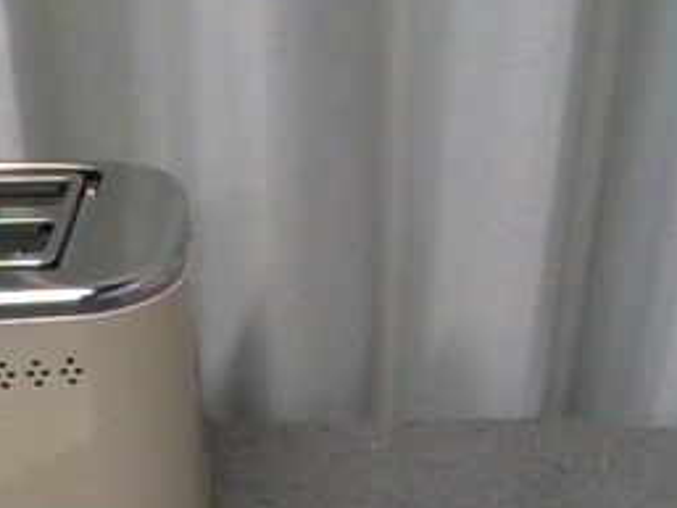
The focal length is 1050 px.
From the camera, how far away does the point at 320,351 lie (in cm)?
65.4

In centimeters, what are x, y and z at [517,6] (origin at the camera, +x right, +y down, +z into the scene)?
(9.0, -12.4, 55.5)

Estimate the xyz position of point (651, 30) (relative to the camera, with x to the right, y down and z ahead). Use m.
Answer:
(0.171, -0.121, 0.600)

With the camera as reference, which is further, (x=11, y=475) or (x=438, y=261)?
(x=438, y=261)

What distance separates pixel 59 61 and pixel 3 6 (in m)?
0.046

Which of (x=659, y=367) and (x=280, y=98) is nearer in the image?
(x=280, y=98)

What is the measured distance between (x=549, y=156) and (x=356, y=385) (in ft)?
0.650

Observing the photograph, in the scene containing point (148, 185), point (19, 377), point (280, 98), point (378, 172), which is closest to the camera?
point (19, 377)

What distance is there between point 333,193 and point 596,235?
16.4 cm

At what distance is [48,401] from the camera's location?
1.356ft

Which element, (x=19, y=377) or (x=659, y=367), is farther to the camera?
(x=659, y=367)

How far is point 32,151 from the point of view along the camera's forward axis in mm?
593

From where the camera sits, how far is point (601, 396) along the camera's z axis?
68.8 cm

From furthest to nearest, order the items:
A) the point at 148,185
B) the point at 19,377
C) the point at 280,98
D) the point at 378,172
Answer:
the point at 378,172 > the point at 280,98 > the point at 148,185 > the point at 19,377

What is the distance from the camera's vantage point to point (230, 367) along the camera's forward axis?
0.663 metres

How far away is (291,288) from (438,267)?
90 mm

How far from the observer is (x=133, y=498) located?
44.4 cm

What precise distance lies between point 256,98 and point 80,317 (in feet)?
0.710

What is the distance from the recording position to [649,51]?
60.5 cm

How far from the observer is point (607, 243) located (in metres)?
0.651

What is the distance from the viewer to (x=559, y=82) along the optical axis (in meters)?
0.564

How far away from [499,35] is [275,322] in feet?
0.682

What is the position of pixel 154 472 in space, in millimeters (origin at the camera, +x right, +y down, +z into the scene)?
(-80, 95, 447)
